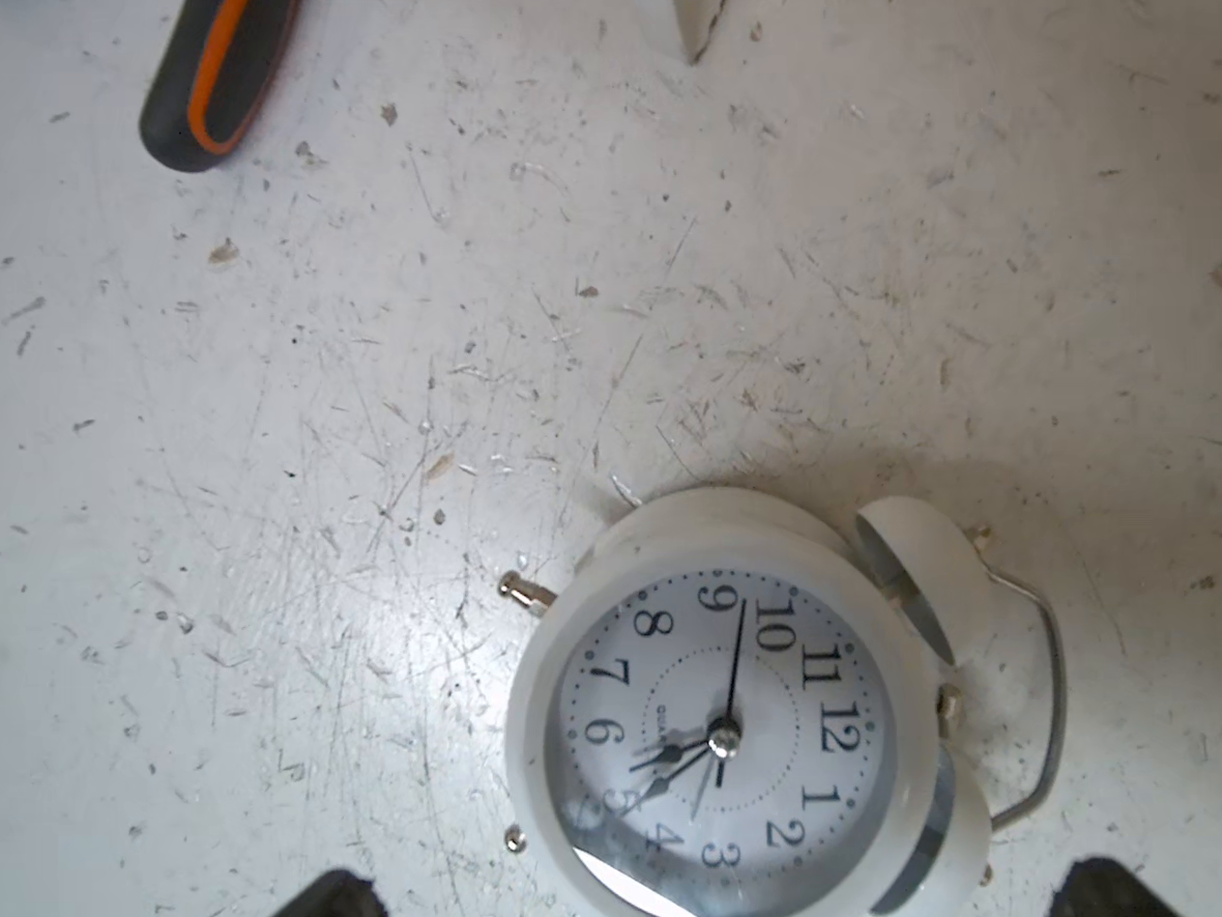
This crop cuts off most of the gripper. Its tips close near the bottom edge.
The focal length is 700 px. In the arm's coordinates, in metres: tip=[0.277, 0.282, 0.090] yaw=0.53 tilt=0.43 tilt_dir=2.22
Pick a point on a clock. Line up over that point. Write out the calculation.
Clock: pixel (747, 799)
Spot straight below the gripper: (721, 780)
Gap right in the image ~ 0.006 m
Gap up in the image ~ -0.004 m
Image right, in the arm's axes = (cos(yaw), sin(yaw)) = (cos(0.53), sin(0.53)) = (0.863, 0.506)
Image up, in the arm's axes = (-sin(yaw), cos(yaw)) = (-0.506, 0.863)
Move = gap right * image right + gap up * image up = 0.006 * (0.863, 0.506) + (-0.004) * (-0.506, 0.863) = (0.007, 0.000) m
Goal = tip + move = (0.277, 0.282) + (0.007, 0.000) = (0.284, 0.282) m
Distance to move = sqrt(0.007**2 + 0.000**2) = 0.007 m
Already lined up (within 0.02 m)? 0.007 < 0.02, so yes
